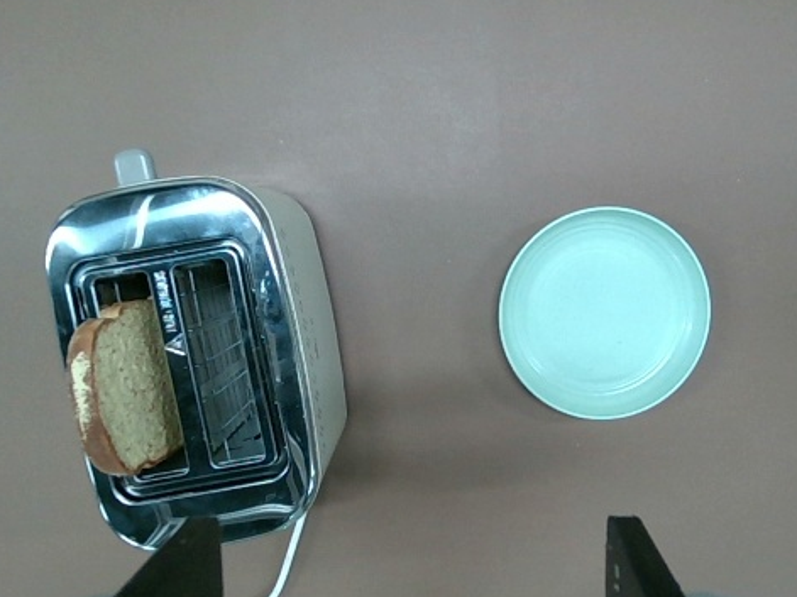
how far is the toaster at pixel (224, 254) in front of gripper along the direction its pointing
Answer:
26.7cm
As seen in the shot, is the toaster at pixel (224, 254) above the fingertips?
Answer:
Yes
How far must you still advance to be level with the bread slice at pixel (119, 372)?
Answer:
24.2cm
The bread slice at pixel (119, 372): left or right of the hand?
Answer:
Left
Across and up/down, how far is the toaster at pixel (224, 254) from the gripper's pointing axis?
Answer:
Left: 14.2cm / up: 5.7cm
